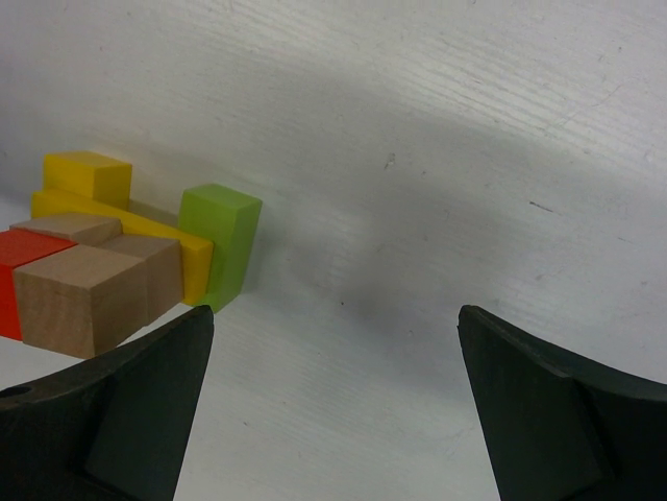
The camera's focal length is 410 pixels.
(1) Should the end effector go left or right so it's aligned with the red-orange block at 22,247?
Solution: left
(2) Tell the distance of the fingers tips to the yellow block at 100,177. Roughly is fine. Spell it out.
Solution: five inches
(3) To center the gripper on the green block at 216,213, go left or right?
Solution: left
